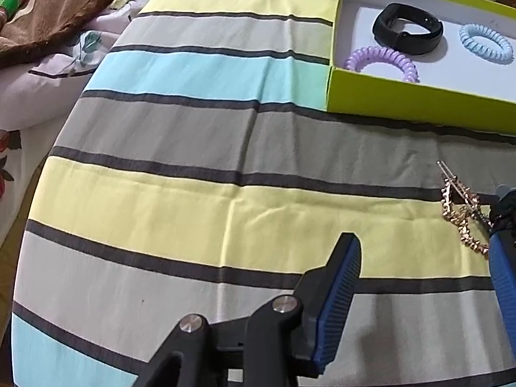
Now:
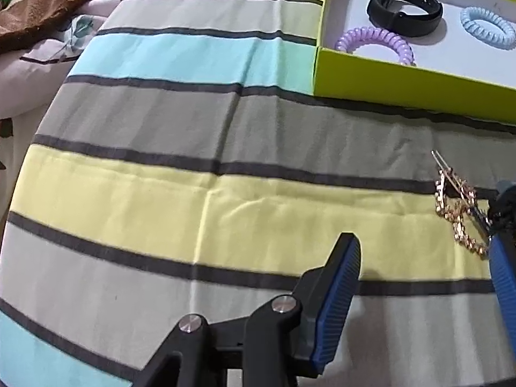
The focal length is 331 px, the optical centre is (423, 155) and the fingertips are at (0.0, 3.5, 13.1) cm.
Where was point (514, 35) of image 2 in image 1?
[510, 50]
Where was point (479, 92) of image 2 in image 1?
[479, 105]
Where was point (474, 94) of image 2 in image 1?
[474, 107]
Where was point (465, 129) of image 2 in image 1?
[467, 140]
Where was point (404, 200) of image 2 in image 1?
[413, 206]
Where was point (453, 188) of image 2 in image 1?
[458, 194]
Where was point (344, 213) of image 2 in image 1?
[359, 219]
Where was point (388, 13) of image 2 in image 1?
[392, 32]
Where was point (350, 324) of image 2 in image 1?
[359, 322]
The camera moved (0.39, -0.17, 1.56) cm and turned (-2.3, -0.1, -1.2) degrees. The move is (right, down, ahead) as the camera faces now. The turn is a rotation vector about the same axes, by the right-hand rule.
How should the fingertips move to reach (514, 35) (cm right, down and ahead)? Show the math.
Same point in image 1: (510, 50)
Lens distortion: too large to triangulate
Depth by eye ≈ 28.4 cm
Right of the camera ≈ 8.4 cm
Down from the camera ≈ -11.1 cm
Offset = (right, down, depth) − fingertips = (8.4, -11.1, 28.4) − (0.0, 3.5, 13.1) = (8.4, -14.6, 15.3) cm
Is that point where the fingertips would close? no
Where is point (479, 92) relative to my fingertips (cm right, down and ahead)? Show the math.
Same point in image 1: (479, 105)
Lens distortion: small
Corrected for the turn = (479, 105) rotated by (2.3, 0.1, 1.2) degrees = (481, 93)
Shift in x = 481 − 479 = 2 px, too small to triangulate
Depth by eye ≈ 19.0 cm
Right of the camera = (x − centre x) × depth / focal length = (479 − 423) × 19.0 / 331 = 3.2 cm
Down from the camera = (y − centre y) × depth / focal length = (92 − 155) × 19.0 / 331 = -3.6 cm
Offset = (right, down, depth) − fingertips = (3.2, -3.6, 19.0) − (0.0, 3.5, 13.1) = (3.2, -7.1, 5.9) cm
Is that point where the fingertips would close? no
